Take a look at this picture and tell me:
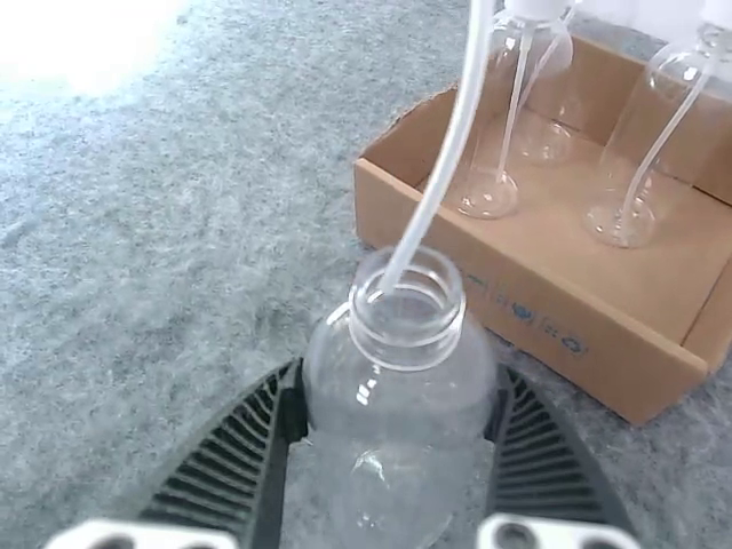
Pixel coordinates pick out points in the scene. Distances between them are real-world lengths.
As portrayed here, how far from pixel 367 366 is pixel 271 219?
18.8 centimetres

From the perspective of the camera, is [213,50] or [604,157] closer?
[604,157]

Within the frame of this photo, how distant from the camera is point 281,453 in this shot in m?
0.104

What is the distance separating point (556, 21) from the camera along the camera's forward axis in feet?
0.661

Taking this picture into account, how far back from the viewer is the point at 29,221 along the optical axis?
276mm

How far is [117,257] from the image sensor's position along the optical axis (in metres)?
0.263

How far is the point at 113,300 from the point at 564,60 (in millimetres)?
230

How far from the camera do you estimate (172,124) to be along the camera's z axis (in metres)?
0.325

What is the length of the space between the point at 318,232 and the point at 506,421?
0.185 metres

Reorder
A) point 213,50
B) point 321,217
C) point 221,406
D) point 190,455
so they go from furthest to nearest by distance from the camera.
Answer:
point 213,50 → point 321,217 → point 221,406 → point 190,455

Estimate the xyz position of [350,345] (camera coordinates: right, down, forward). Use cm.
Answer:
(-0.6, 1.5, 10.9)

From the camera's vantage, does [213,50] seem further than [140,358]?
Yes

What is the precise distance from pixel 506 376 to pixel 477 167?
0.201 meters

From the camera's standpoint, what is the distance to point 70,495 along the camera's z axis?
0.647ft

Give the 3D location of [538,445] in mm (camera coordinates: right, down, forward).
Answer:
(30, 32, 98)

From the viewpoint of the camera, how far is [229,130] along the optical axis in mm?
322

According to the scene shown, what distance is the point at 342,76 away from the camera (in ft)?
1.173
